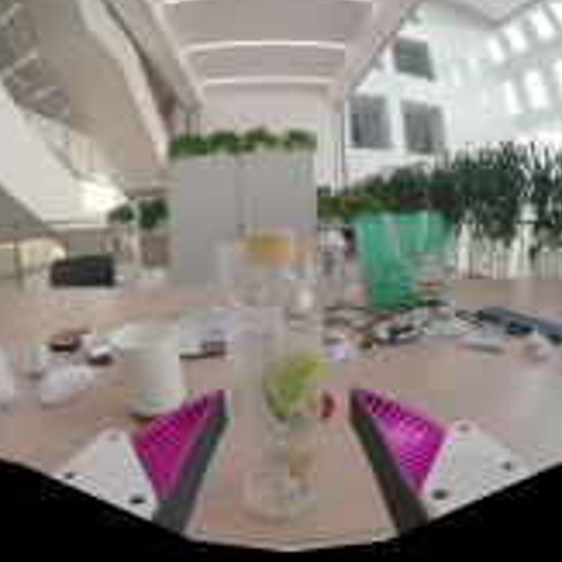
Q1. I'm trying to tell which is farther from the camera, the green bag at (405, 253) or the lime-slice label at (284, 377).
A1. The green bag

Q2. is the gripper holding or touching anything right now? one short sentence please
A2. no, its jaws are open on either side of a clear bottle without visibly touching it.

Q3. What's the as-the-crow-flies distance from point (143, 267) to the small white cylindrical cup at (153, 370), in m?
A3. 3.37 metres

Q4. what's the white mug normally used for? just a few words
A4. drinking hot or cold drinks

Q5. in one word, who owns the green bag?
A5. unknown

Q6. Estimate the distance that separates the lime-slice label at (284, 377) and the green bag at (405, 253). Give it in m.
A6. 0.67 metres

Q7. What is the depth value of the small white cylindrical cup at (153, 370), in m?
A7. 0.30 metres

